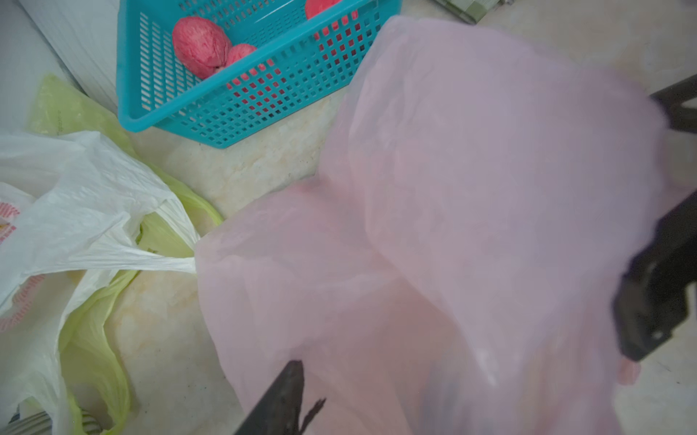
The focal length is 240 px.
<question>Lateral offset, tool tip to the white bag seen at (95, 191) (m)? Answer in a sentence.</question>
<answer>The side-to-side move that centers the gripper on the white bag seen at (95, 191) is 0.267 m to the left.</answer>
<question>What's the approach-axis offset to the white bag seen at (95, 191) from the fingertips (m)? Answer in a sentence.</question>
<answer>The approach-axis offset between the TCP and the white bag seen at (95, 191) is 0.178 m.</answer>
